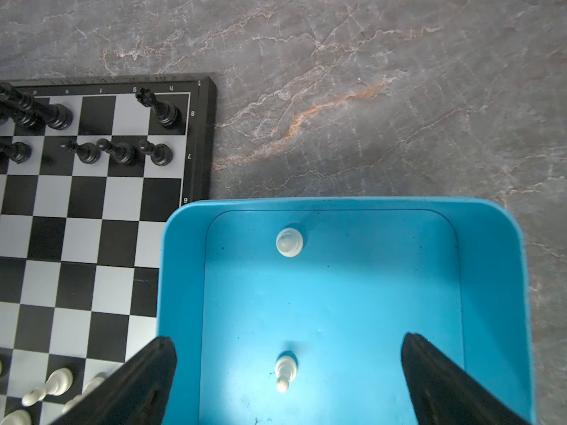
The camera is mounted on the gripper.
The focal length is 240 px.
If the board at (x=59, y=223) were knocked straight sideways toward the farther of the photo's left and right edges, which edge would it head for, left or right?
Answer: right
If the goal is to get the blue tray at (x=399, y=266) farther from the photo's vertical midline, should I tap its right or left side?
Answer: left
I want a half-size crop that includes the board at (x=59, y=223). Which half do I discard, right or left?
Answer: right
